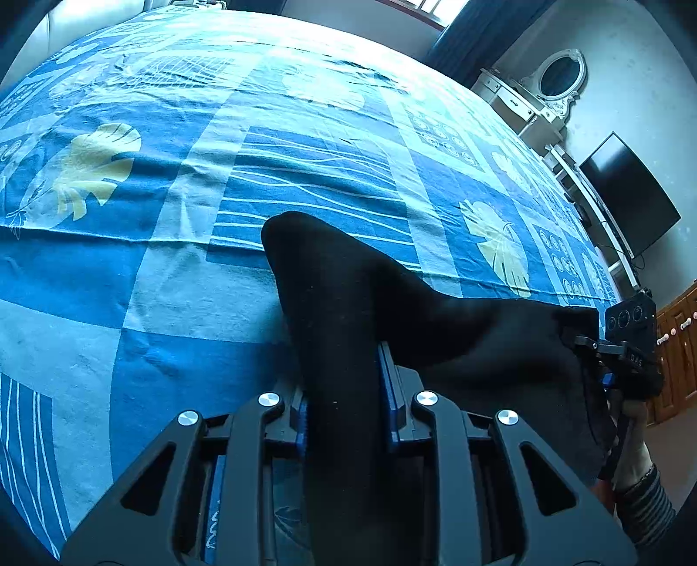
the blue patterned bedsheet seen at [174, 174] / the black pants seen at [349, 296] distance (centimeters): 15.5
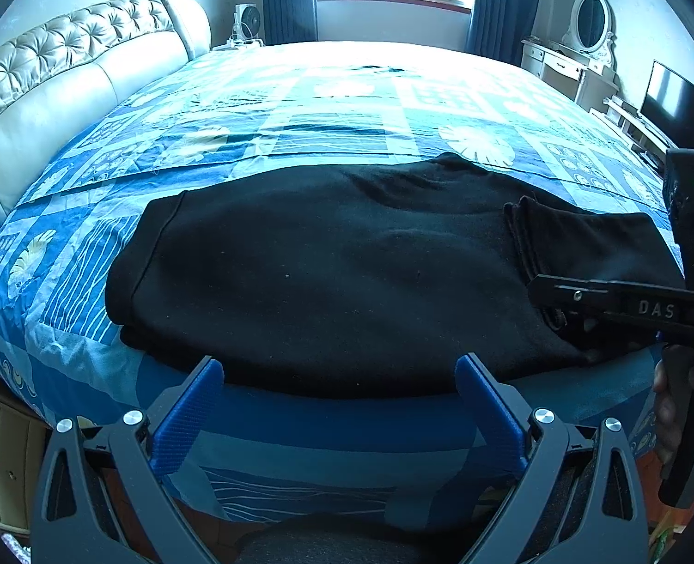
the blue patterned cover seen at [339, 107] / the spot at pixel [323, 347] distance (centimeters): 41.8
